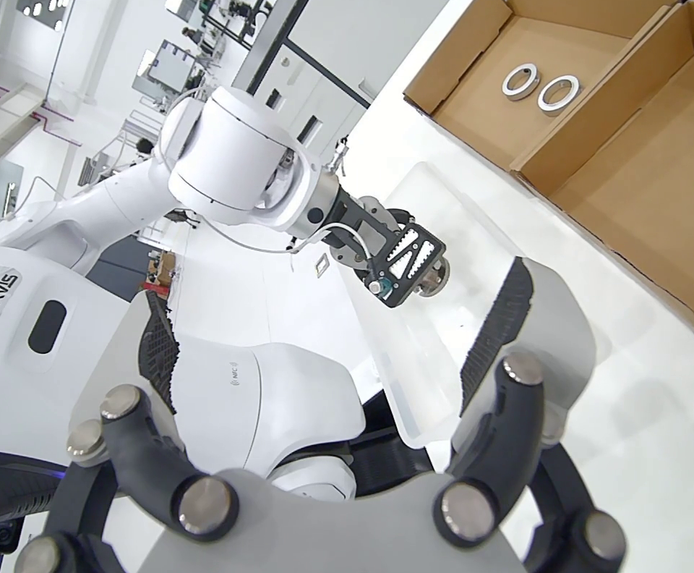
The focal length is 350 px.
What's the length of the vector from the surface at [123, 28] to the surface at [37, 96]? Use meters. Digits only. 1.863
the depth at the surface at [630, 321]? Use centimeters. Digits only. 30.8
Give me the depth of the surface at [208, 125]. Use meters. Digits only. 0.265
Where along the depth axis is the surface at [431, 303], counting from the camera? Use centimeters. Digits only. 49.6
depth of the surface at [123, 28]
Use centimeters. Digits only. 477.5
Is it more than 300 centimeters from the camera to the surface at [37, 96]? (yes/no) Yes
